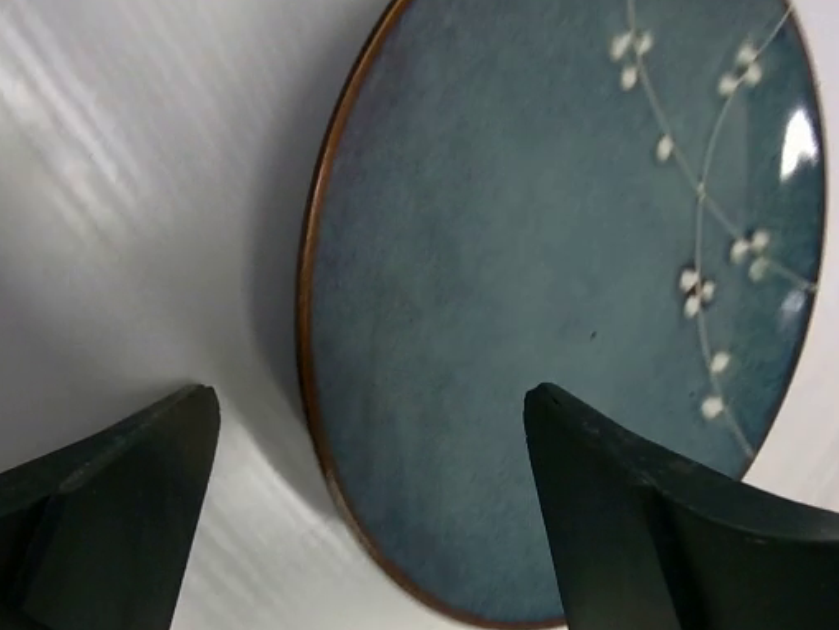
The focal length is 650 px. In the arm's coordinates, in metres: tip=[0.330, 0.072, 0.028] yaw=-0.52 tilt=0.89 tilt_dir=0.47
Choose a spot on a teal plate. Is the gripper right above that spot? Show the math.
Teal plate: at (571, 185)
Spot straight below the gripper: (354, 393)
Offset right in the image ~ 0.075 m
Offset up in the image ~ 0.050 m
Image right, in the arm's axes = (cos(yaw), sin(yaw)) = (cos(-0.52), sin(-0.52)) = (0.868, -0.497)
Image up, in the arm's axes = (-sin(yaw), cos(yaw)) = (0.497, 0.868)
Move = offset right * image right + offset up * image up = 0.075 * (0.868, -0.497) + 0.050 * (0.497, 0.868) = (0.090, 0.006) m
Target = tip + move = (0.330, 0.072) + (0.090, 0.006) = (0.420, 0.078) m
Distance to move = sqrt(0.090**2 + 0.006**2) = 0.090 m
Lined up (within 0.02 m)? 0.090 >= 0.02, so no
